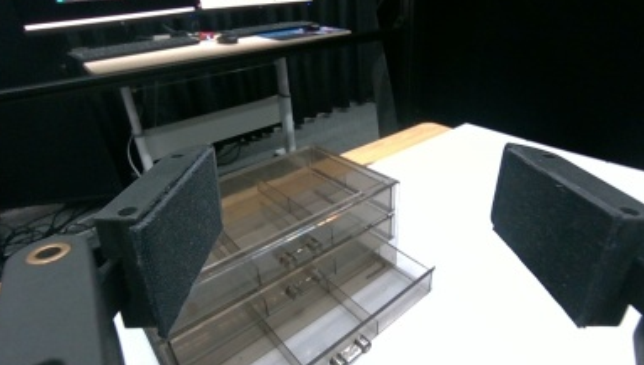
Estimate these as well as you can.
How much distance separates the camera from the keyboard at 135,47? The camera is separated from the keyboard at 135,47 by 1.329 metres.
Are the camera and the spot at 421,95 separated by more than 2 metres? No
Estimate the camera's range to the spot at 500,68. Measured from the camera, the spot at 500,68 is 1.087 metres away.
Give the depth of the spot at 411,66 relative to the camera. Seen from the camera, the spot at 411,66 lies at a depth of 1.413 metres.
The spot at 222,355 or the spot at 165,232: which one is farther away from the camera? In terms of distance to the camera, between the spot at 222,355 and the spot at 165,232 the larger belongs to the spot at 222,355.
Compared with the spot at 448,229, is the spot at 204,175 closer to the camera? Yes
